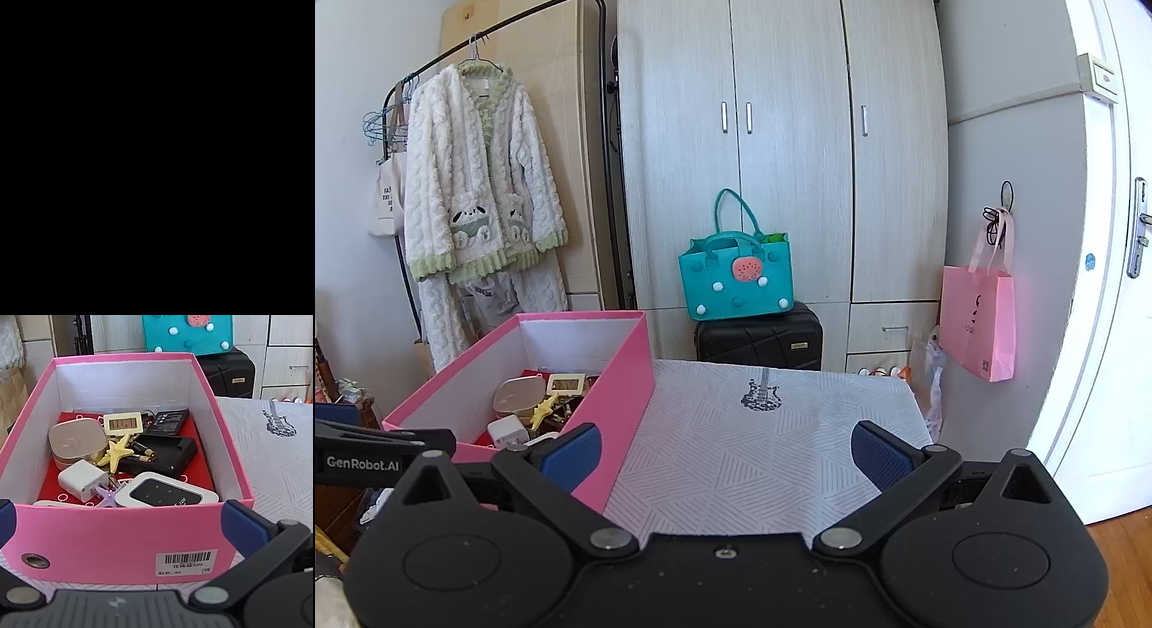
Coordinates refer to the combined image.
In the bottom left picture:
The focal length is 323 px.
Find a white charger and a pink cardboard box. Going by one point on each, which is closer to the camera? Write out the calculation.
White charger: at (83, 480), depth ≈ 36.4 cm
Pink cardboard box: at (111, 540), depth ≈ 23.7 cm
Compare the depths: 23.7 < 36.4
Closer to the camera: pink cardboard box
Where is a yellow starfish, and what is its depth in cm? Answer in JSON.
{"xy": [117, 453], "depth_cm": 39.3}
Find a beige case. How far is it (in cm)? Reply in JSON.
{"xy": [74, 442], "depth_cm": 41.9}
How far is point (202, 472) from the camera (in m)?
0.356
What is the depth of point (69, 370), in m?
0.481
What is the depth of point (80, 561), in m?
0.255
